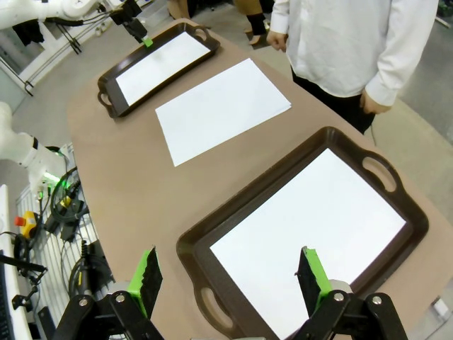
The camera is 44.9 cm above the table.
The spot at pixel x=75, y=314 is 37.6 cm above the table.
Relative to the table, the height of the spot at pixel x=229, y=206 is 2.1 cm.
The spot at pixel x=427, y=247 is 0.0 cm above the table.
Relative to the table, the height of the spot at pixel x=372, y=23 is 12.7 cm.
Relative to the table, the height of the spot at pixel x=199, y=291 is 2.8 cm.
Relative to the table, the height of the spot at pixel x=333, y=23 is 10.3 cm.
